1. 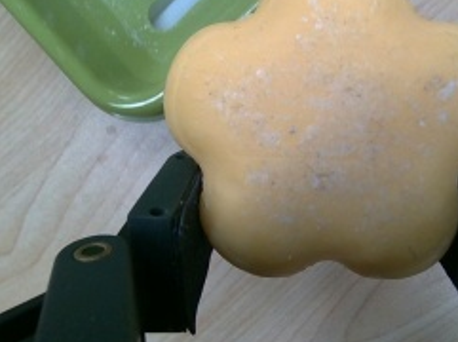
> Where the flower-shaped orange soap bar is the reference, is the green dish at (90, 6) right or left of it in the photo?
left
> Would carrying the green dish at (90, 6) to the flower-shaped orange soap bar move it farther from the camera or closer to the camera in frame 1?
closer
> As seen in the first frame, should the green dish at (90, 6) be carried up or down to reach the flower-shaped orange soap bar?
down
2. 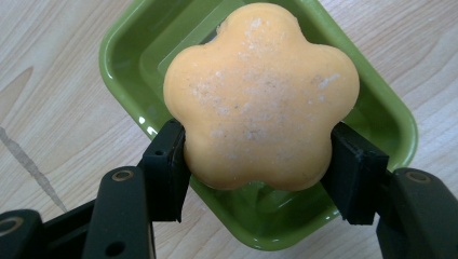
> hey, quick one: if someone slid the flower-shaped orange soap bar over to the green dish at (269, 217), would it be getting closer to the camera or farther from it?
farther
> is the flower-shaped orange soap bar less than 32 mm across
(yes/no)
no
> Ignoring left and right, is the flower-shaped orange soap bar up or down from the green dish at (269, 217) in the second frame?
up
